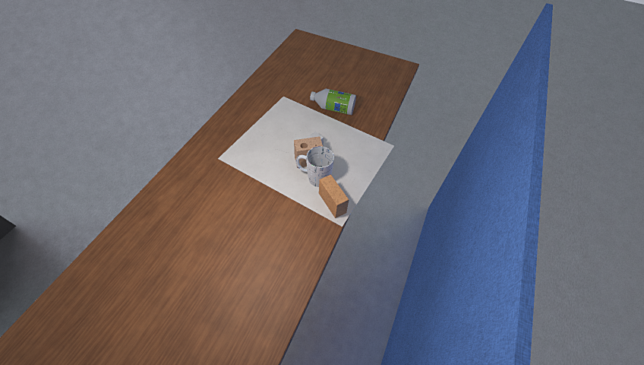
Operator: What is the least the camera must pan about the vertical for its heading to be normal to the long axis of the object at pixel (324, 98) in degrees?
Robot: 16
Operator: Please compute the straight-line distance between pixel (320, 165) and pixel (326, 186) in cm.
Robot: 12.5
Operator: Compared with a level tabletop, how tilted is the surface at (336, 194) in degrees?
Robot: 1
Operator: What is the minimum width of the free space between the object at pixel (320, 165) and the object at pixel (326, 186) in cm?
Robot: 1.0
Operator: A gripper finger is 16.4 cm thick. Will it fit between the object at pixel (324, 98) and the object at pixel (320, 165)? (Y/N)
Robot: Y.
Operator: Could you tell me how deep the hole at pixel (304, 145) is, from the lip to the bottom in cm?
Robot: 2.2
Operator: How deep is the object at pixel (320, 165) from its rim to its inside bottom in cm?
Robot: 9.7
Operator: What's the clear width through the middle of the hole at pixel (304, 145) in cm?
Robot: 2.3
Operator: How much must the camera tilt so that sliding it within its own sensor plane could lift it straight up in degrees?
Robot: 54
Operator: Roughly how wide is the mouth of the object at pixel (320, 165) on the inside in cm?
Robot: 7.4
